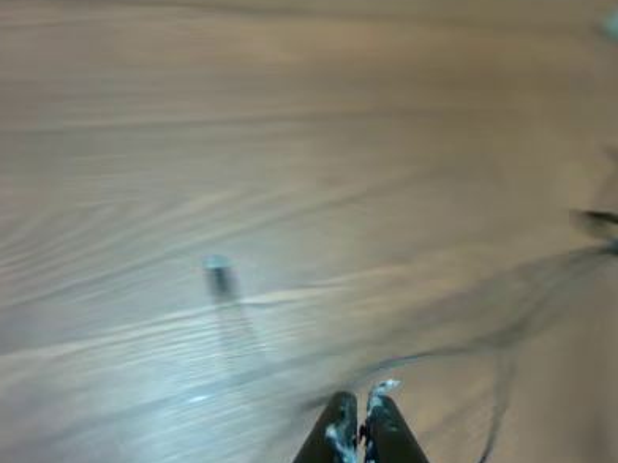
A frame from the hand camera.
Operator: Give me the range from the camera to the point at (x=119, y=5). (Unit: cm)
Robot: 62
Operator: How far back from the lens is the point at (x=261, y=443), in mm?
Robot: 485
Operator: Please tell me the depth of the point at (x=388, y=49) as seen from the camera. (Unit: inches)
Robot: 30
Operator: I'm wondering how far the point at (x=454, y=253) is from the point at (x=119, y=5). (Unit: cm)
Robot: 50
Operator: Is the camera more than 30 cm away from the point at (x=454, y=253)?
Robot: Yes.
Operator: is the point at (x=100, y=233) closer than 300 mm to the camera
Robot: No.
